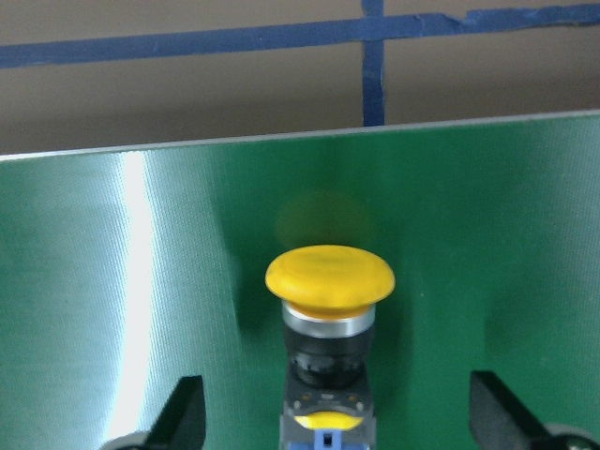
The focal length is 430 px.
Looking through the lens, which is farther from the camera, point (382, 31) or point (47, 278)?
point (382, 31)

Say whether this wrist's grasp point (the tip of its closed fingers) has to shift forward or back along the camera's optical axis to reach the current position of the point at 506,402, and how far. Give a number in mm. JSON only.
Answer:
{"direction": "back", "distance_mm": 37}

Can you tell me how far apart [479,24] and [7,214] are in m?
0.206

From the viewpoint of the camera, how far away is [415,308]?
15.7 cm

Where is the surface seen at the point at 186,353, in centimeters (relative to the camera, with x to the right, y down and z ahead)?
(-4.5, 4.9, 16.2)

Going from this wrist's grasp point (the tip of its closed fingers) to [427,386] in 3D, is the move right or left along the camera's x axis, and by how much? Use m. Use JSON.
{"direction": "right", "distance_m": 0.035}

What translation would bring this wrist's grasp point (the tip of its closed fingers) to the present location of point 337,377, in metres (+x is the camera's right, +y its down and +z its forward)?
(-0.001, -0.010, -0.019)

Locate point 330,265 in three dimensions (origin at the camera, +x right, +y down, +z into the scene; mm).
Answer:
(8, 14, 140)

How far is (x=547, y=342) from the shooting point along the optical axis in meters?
0.159

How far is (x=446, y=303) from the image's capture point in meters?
0.156

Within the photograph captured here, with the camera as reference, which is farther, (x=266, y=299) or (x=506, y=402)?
(x=266, y=299)

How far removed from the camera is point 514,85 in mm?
200

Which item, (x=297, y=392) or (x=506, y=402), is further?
(x=297, y=392)

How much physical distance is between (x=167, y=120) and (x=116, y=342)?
0.104 m

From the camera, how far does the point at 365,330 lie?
5.52 inches

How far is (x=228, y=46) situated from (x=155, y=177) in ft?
0.282

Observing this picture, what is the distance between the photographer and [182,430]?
0.118 m

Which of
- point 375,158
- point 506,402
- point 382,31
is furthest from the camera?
point 382,31

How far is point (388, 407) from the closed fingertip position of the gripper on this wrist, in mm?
24

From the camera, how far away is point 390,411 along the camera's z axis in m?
0.166

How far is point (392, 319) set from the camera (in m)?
0.158

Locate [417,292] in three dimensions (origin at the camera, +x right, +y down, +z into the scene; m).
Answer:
(0.040, 0.025, 0.156)

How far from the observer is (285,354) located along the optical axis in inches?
6.37

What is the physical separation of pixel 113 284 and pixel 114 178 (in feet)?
0.128

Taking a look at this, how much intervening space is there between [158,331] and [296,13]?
0.484 feet

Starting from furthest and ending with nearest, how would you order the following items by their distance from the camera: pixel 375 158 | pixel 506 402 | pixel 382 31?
pixel 382 31
pixel 375 158
pixel 506 402

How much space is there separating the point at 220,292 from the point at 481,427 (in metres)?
0.097
